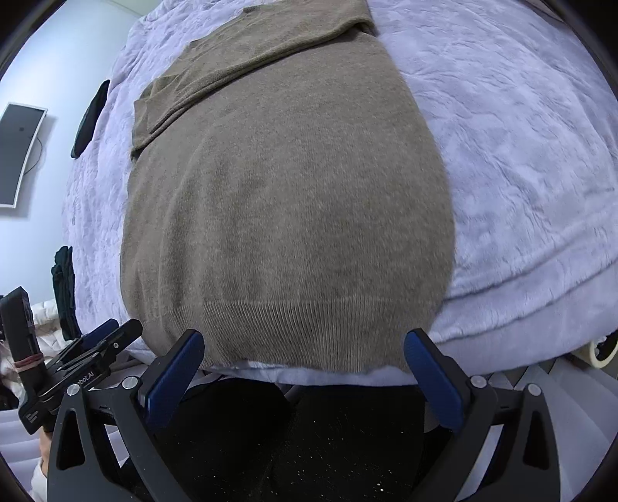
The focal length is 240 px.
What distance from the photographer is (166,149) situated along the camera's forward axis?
10.37 inches

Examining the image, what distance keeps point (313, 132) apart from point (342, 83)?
0.062 meters

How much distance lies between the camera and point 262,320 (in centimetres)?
17.4

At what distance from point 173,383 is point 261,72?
0.996ft

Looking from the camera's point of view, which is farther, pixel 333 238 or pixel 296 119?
pixel 296 119

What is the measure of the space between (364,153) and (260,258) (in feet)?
0.361

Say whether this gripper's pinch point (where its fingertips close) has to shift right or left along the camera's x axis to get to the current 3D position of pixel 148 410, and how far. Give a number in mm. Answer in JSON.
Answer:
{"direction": "left", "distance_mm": 51}

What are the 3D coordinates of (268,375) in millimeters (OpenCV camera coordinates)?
(-34, 110, 214)

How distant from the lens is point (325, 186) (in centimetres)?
16.3

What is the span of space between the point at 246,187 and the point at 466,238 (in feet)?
0.572

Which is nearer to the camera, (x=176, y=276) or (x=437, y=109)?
(x=437, y=109)

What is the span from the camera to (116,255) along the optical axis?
30.6 cm

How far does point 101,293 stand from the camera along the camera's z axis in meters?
0.335

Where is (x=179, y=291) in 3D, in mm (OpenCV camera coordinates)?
(-125, 29, 217)

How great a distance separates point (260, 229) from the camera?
0.586 feet

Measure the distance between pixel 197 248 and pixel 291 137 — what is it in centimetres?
13.2

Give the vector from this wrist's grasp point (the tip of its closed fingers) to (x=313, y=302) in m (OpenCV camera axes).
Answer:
(0.005, -0.010, 0.029)

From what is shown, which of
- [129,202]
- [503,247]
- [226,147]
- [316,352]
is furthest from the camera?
[129,202]

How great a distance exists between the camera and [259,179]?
18.9 centimetres

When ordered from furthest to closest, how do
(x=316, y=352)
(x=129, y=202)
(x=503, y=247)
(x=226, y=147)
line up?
(x=129, y=202) → (x=226, y=147) → (x=316, y=352) → (x=503, y=247)

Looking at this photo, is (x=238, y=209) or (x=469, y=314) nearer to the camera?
(x=469, y=314)

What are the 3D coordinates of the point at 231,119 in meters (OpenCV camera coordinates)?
(-0.078, -0.157, 0.216)

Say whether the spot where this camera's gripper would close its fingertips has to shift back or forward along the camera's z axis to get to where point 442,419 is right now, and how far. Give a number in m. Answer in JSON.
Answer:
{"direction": "back", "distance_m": 0.068}

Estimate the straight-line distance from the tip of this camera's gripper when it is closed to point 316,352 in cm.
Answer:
5.5

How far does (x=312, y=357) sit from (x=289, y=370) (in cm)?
4.2

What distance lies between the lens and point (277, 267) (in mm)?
169

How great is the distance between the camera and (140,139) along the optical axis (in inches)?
11.87
